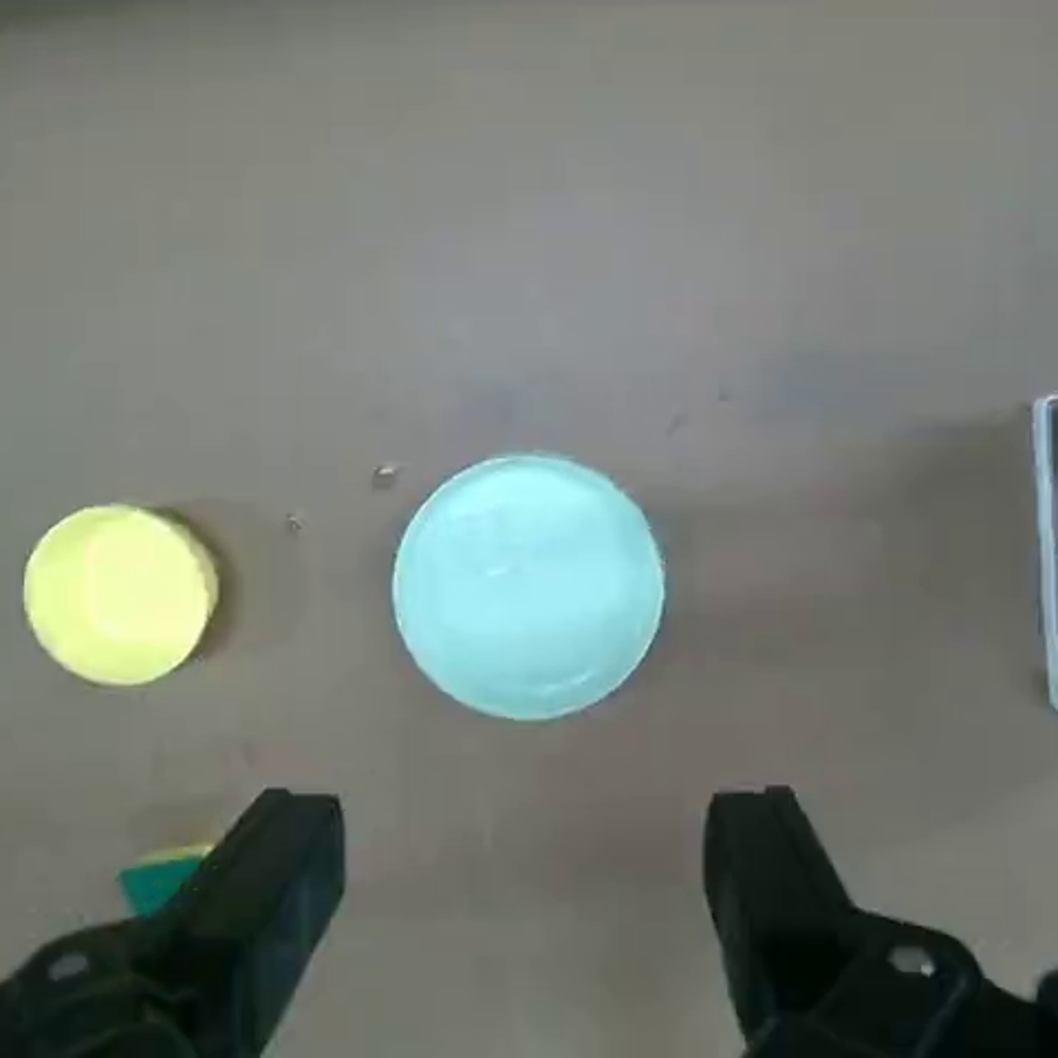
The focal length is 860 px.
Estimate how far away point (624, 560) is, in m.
0.596
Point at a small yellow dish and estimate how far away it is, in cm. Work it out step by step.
Position in the image: (120, 578)
Opposite edges: (81, 674), (152, 513)
Span in pixels = sqrt((152 - 81)^2 + (674 - 513)^2) = 176 px
Real span: about 11.9 cm
Distance from the camera = focal length * real span / span in pixels = 860 * 11.9 / 176 = 58.1 cm
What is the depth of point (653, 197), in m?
0.563
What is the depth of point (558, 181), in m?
0.561
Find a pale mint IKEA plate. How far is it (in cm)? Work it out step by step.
Position in the image: (525, 578)
Opposite edges: (393, 587), (662, 587)
Span in pixels = 662 - 393 = 269 px
Real span: about 18.5 cm
Distance from the camera = focal length * real span / span in pixels = 860 * 18.5 / 269 = 59.1 cm
